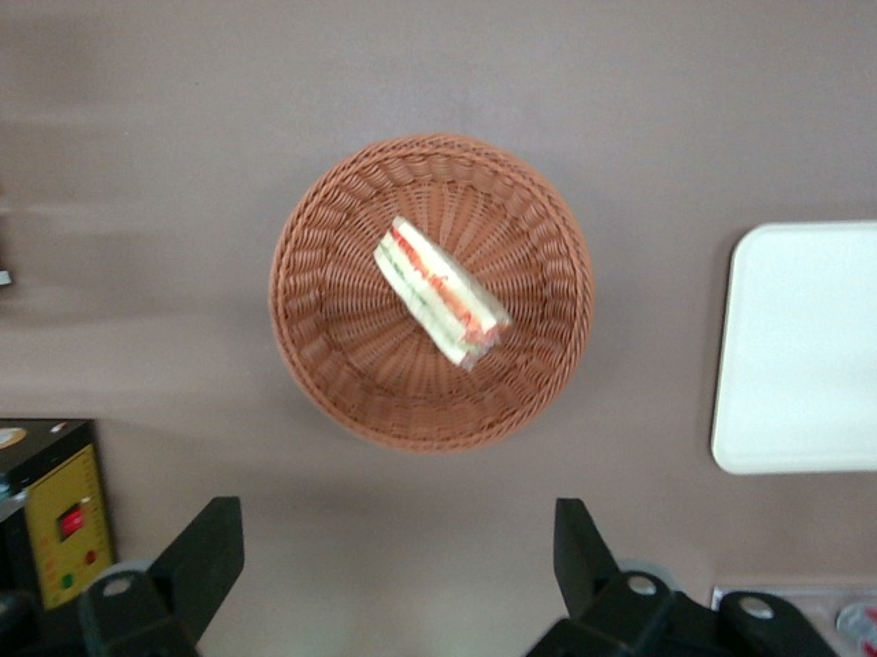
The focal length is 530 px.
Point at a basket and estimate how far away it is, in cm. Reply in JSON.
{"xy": [317, 359], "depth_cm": 51.7}
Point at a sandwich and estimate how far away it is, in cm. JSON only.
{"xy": [441, 292], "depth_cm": 43.4}
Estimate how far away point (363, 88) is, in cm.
48.7
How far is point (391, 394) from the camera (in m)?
0.546
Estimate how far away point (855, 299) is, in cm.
53.5
